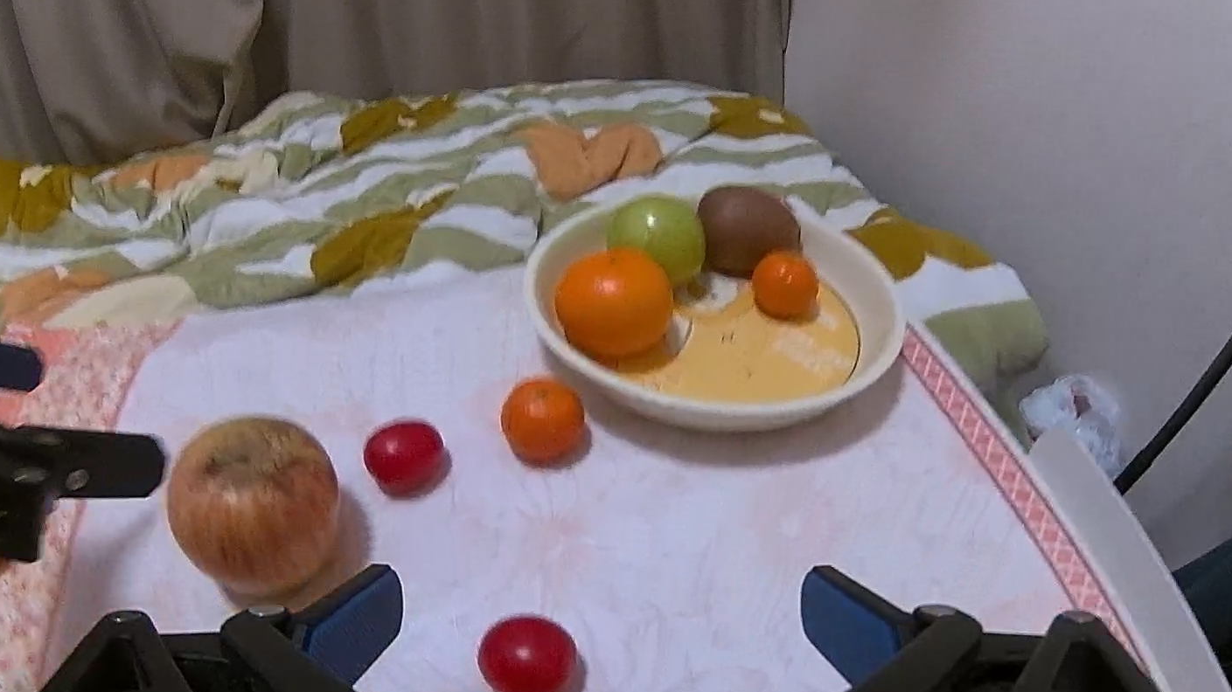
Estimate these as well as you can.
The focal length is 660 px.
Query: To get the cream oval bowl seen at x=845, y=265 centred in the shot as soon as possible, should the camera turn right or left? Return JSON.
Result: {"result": "right"}
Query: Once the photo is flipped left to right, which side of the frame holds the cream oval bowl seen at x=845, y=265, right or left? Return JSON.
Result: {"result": "left"}
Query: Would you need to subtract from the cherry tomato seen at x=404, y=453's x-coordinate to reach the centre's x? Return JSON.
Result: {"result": "no"}
